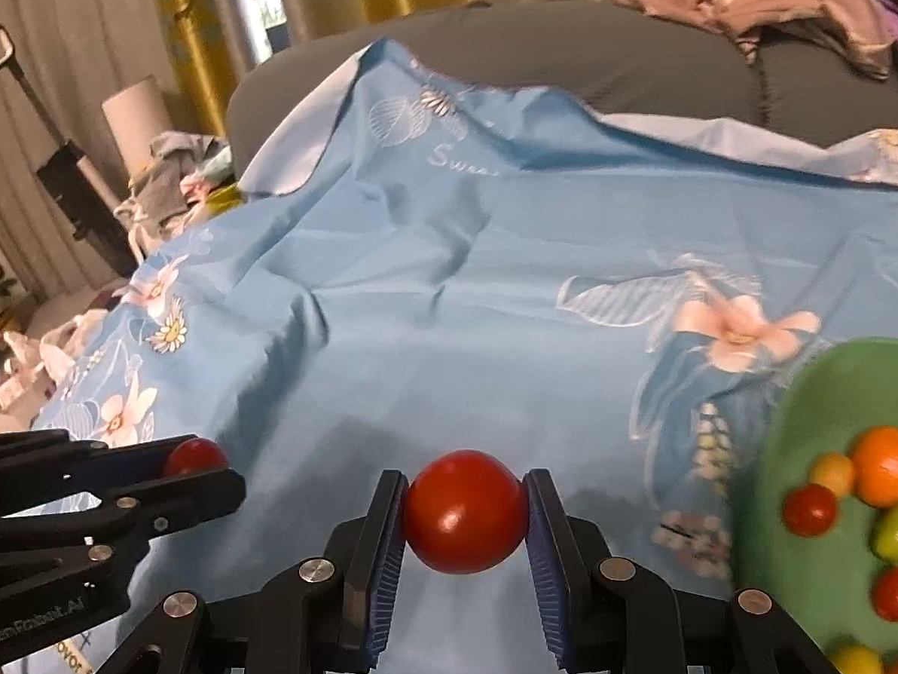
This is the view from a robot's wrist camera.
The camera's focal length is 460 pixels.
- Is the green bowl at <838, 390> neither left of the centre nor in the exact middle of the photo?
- Yes
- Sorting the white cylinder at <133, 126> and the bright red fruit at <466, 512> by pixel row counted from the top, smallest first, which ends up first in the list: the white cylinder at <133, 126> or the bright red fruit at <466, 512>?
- The white cylinder
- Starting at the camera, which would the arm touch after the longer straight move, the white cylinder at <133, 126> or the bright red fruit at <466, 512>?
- The white cylinder
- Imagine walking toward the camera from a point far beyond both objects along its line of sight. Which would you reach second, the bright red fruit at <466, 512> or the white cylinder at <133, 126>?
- The bright red fruit
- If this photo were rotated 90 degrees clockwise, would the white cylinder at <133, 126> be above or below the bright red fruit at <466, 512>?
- Above
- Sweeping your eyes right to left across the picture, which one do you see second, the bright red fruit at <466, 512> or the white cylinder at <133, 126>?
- The white cylinder
